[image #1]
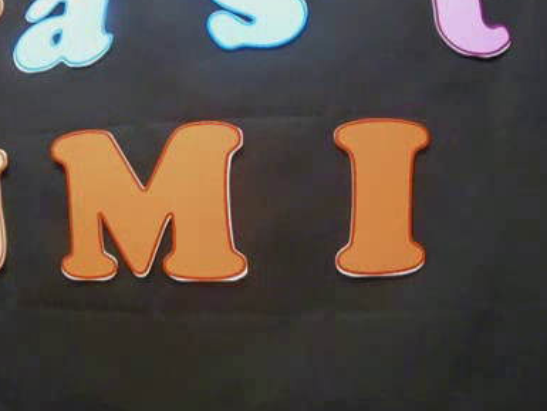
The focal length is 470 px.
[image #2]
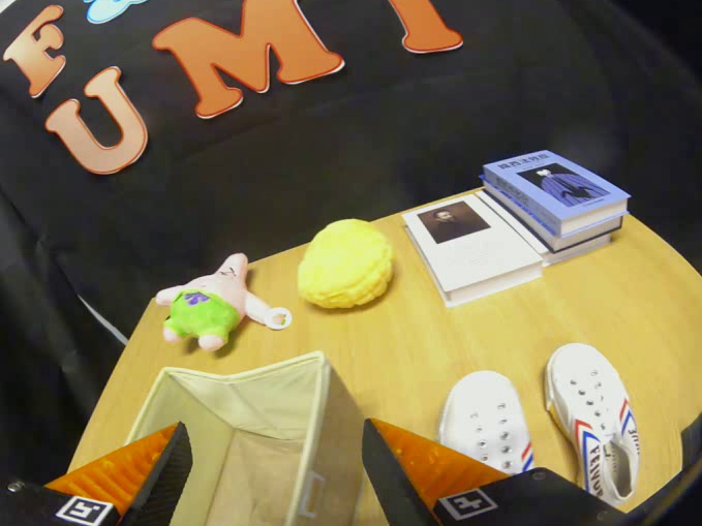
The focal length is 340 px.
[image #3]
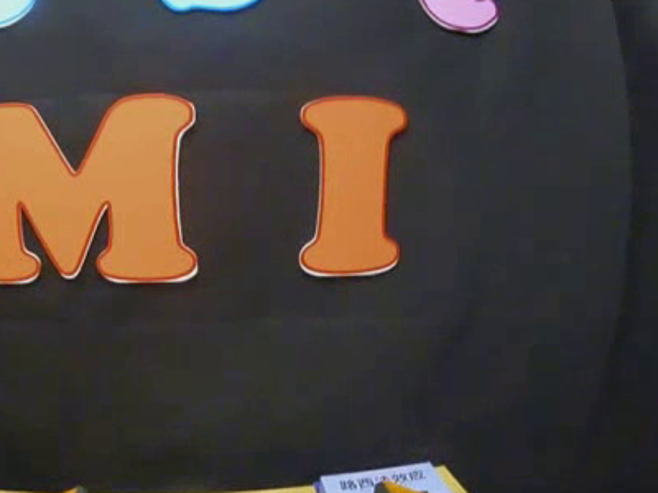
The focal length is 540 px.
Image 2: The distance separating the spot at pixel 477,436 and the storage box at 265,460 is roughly 23 cm.
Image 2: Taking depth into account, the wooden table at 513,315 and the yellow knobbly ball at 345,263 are 25 cm apart.
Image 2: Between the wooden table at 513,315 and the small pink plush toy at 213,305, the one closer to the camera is the wooden table.
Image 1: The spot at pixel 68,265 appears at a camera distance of 80 cm.
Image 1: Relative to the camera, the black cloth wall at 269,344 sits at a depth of 77 cm.
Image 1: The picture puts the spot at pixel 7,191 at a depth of 81 cm.
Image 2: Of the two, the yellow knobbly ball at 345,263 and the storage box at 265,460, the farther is the yellow knobbly ball.
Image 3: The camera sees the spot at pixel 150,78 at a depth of 71 cm.
